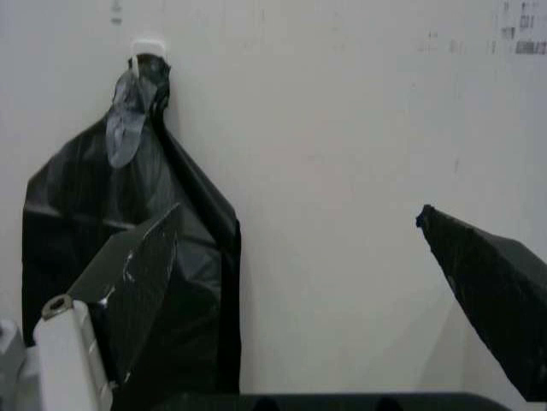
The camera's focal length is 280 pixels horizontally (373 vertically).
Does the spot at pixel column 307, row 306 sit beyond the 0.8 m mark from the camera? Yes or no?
no
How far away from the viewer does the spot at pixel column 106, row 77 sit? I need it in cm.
Looks like 42.2 cm.
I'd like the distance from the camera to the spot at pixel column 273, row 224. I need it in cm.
It's about 42.0 cm away.
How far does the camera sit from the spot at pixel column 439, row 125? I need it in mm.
Somewhere near 389 mm.
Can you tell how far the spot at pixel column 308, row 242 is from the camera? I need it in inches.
Estimated at 16.5 in.
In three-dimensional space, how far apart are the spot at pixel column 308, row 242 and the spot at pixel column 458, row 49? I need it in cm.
About 29.0 cm.
